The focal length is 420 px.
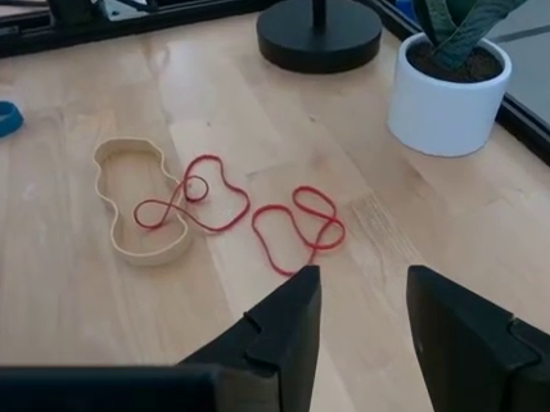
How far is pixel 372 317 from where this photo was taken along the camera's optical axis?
26.8 cm

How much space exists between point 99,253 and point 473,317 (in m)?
0.302

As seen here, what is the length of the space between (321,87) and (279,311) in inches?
15.95

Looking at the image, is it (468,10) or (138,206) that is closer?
(468,10)

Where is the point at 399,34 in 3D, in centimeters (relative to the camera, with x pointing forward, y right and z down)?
(50.5, 15.5, -21.4)

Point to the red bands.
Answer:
(300, 227)

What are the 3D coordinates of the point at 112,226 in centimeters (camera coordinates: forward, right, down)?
(32.7, -12.0, 1.6)

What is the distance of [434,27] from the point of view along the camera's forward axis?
1.030ft

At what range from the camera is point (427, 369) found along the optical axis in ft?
0.285

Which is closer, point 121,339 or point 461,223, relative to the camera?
point 121,339

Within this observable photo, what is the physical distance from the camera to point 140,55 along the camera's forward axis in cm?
52.0

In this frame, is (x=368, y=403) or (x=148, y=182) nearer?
(x=368, y=403)

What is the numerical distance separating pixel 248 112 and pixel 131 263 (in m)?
0.195

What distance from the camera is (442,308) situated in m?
0.078

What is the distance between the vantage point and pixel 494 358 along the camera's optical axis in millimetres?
59

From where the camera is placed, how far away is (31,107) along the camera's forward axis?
45.9 cm

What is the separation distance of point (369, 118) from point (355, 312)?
0.214 m

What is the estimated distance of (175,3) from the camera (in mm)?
584
